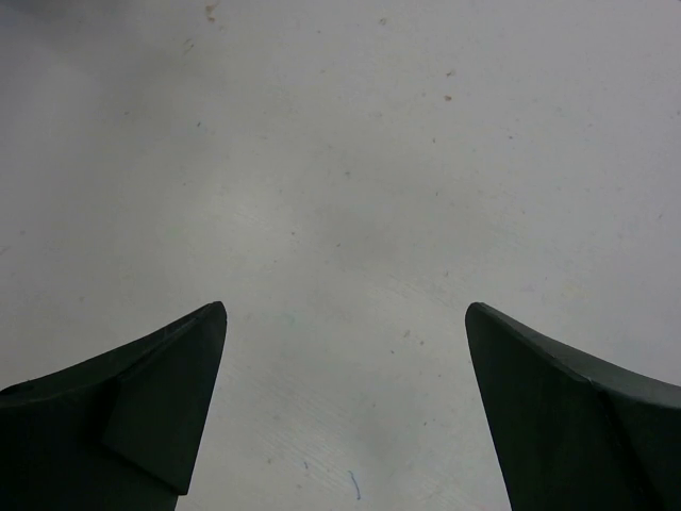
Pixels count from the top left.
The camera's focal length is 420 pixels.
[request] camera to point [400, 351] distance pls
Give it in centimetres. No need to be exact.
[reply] Approximately 37 cm.
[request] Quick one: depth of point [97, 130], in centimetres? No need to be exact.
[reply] Estimated at 42 cm.
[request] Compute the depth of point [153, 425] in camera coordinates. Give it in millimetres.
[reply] Around 95 mm.
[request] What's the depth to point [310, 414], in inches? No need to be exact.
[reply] Roughly 14 in.
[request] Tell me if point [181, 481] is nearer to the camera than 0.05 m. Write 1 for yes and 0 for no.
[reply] 0
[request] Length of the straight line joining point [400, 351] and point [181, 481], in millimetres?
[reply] Somewhere around 275 mm.
